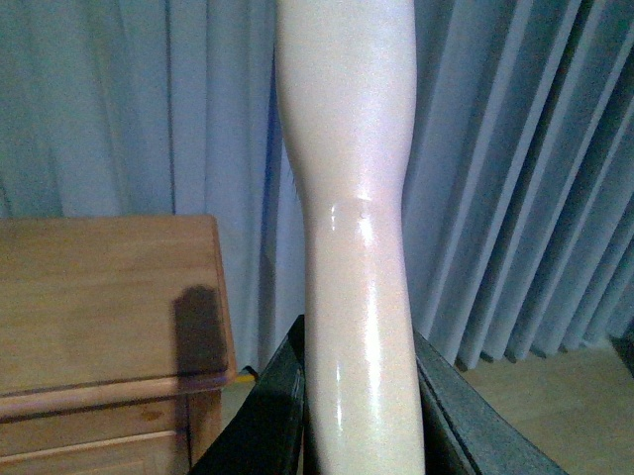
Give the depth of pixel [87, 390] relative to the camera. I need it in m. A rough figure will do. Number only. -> 0.40
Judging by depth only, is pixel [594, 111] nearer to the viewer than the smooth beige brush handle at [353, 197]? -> no
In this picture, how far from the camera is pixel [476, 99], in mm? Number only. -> 803
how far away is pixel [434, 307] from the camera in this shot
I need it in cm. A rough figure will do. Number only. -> 108
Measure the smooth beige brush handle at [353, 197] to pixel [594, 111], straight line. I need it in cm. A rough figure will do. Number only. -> 102
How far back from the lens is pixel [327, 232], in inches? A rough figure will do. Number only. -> 3
